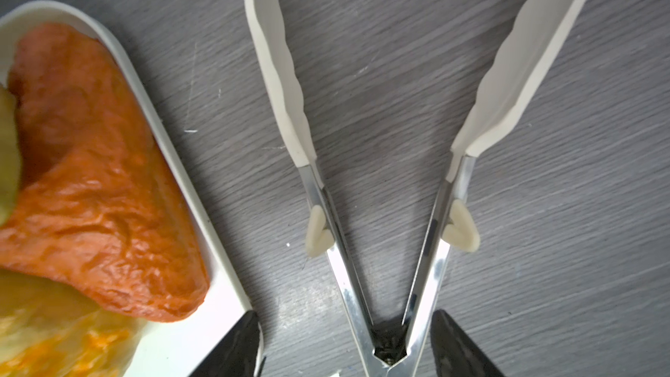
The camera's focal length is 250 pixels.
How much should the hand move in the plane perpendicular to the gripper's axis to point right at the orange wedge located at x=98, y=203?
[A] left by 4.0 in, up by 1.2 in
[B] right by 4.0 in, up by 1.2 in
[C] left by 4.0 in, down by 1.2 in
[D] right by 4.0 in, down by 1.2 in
A

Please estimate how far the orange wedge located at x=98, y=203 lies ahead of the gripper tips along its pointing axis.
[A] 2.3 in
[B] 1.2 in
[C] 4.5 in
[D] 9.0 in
B

